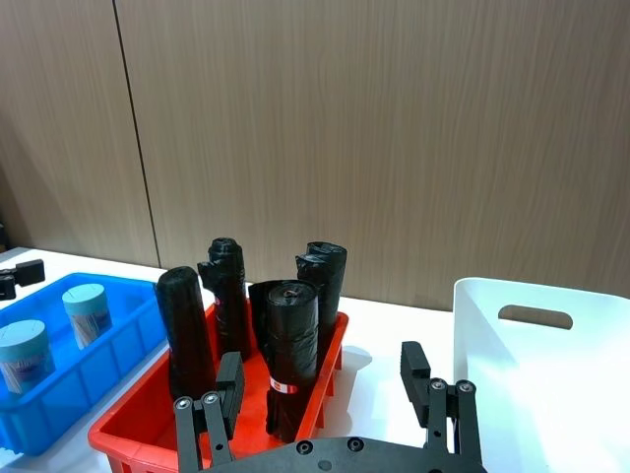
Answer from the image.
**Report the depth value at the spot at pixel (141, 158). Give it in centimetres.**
68.9 centimetres

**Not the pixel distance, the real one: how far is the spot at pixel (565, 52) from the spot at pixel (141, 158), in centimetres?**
65.2 centimetres

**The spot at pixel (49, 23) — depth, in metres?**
0.647 metres

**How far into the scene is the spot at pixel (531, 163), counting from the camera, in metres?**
0.501 metres

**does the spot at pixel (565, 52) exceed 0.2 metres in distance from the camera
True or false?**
true

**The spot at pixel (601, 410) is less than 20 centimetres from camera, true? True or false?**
false

